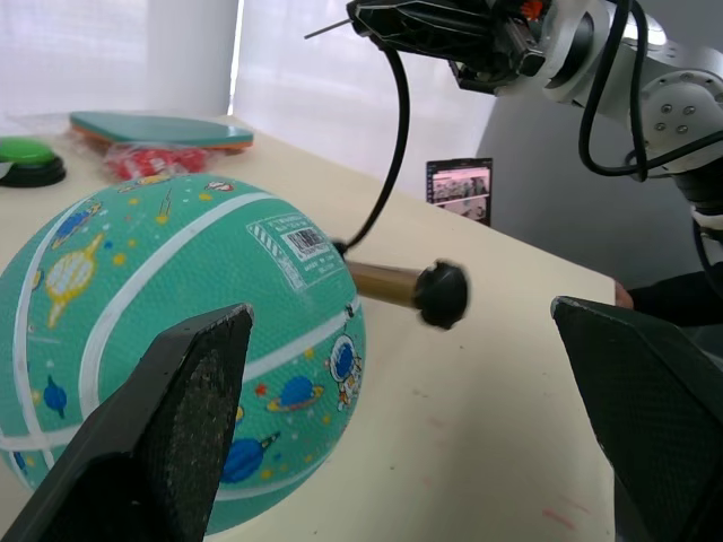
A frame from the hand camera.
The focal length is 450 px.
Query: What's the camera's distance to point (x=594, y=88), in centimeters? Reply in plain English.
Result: Seen from the camera, point (x=594, y=88) lies at a depth of 25.5 cm.
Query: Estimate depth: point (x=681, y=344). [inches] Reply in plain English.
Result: The z-distance from the camera to point (x=681, y=344) is 2.8 in.
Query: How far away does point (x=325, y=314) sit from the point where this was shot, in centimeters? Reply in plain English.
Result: Along the camera's viewing axis, point (x=325, y=314) is 17.4 cm out.
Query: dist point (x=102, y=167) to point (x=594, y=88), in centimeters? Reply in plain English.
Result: Measured point to point, point (x=102, y=167) and point (x=594, y=88) are 55.6 cm apart.
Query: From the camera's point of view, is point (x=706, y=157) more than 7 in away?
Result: yes
